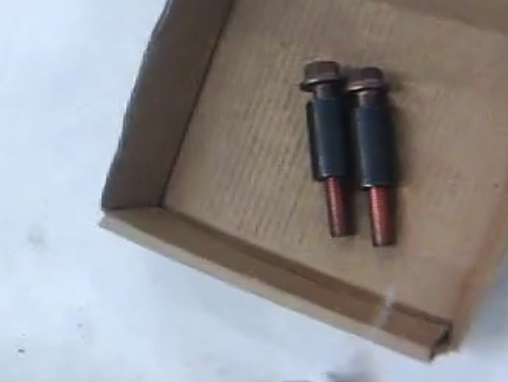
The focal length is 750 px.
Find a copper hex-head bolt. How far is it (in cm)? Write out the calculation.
Position in the image: (365, 83)
Opposite edges: (365, 69), (390, 244)
Size in the image = √((390 - 365)² + (244 - 69)²) = 177 px
Real size ≈ 7.0 cm
Depth = focal length · real size / size in the image = 750 · 7.0 / 177 = 29.7 cm
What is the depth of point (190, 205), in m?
0.334
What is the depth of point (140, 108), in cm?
30.4
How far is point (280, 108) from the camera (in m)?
0.322
